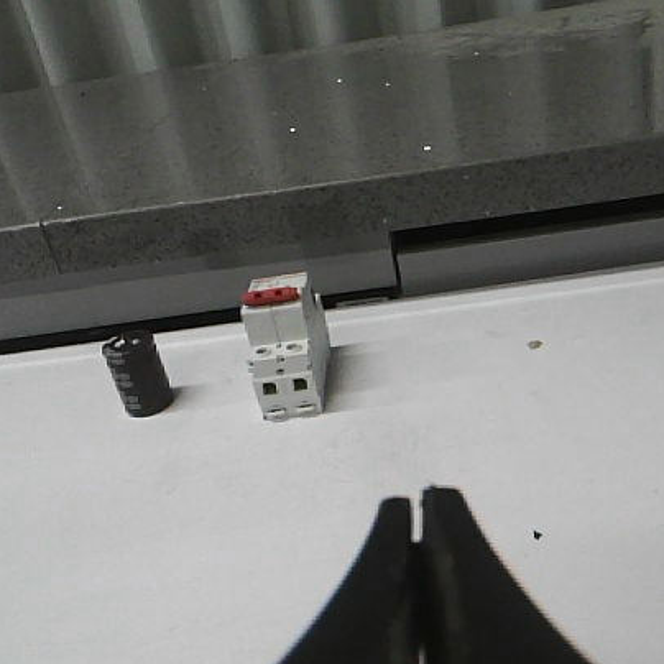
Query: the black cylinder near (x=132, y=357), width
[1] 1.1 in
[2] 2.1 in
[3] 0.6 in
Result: 1
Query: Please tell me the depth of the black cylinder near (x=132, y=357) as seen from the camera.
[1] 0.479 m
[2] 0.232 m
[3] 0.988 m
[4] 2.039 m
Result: 1
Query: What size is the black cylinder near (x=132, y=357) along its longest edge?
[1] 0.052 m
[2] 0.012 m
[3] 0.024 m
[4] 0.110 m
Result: 1
